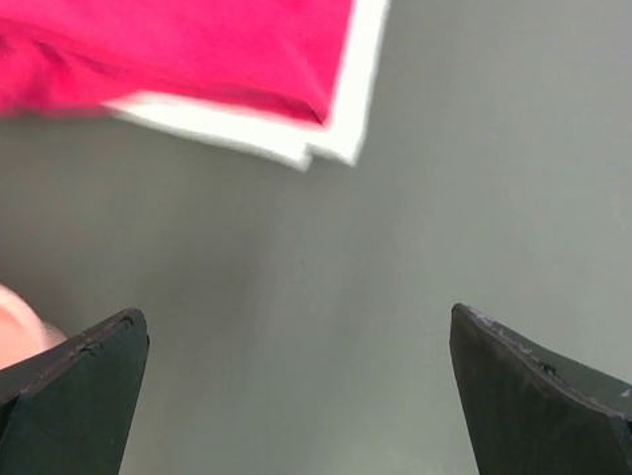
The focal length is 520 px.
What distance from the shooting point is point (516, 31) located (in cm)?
32.8

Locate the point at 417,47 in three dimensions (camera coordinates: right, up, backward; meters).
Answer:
(0.060, 0.112, -0.313)

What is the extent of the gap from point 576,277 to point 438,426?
0.115m

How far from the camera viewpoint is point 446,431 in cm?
26.1

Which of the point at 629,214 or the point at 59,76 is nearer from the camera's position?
the point at 59,76

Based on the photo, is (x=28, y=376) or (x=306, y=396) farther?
(x=306, y=396)

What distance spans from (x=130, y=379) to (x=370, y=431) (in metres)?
0.155

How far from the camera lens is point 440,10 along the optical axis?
322mm

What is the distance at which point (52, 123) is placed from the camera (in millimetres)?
262

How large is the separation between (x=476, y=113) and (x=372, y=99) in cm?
6.3

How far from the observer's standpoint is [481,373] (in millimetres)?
123

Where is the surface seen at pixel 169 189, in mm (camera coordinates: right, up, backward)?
(-75, 25, -265)

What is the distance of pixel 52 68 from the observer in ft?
0.740

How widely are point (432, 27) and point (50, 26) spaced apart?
0.212m

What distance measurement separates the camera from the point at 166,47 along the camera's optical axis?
0.748 ft

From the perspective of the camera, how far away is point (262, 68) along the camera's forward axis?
236mm

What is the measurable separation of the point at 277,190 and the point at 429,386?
0.127m

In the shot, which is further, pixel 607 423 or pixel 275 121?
pixel 275 121

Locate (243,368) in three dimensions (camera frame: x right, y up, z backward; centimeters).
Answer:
(-3.5, -6.4, -25.0)

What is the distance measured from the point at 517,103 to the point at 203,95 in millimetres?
187

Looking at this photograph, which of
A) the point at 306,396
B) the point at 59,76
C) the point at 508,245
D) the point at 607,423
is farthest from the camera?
the point at 508,245

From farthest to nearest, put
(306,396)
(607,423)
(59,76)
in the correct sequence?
(306,396) > (59,76) > (607,423)

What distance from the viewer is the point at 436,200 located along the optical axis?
0.953 ft
